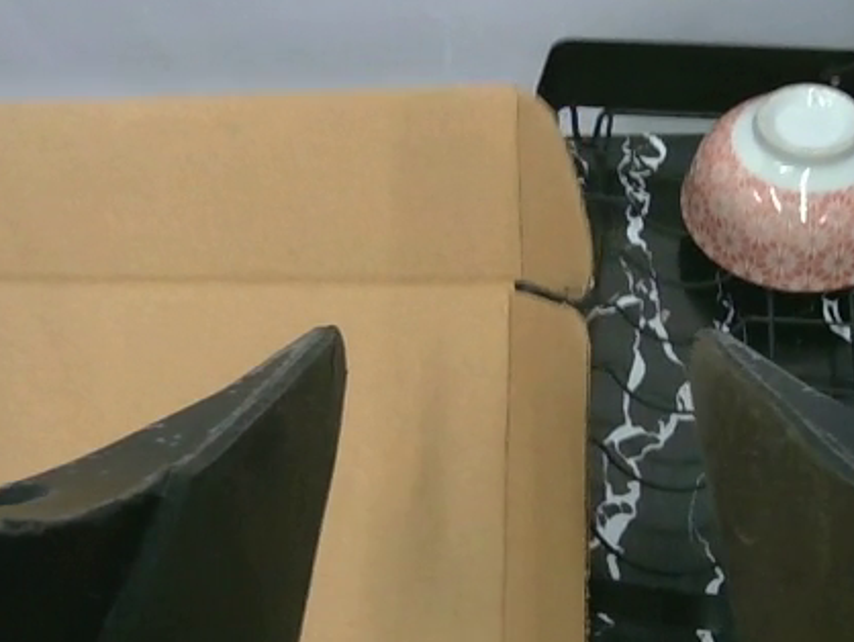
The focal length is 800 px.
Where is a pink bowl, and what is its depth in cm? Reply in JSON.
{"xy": [799, 193], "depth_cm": 36.3}
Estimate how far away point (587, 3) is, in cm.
46.5
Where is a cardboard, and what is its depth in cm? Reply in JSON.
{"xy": [82, 264], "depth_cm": 26.1}
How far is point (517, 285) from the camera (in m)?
0.234
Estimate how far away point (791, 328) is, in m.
0.397
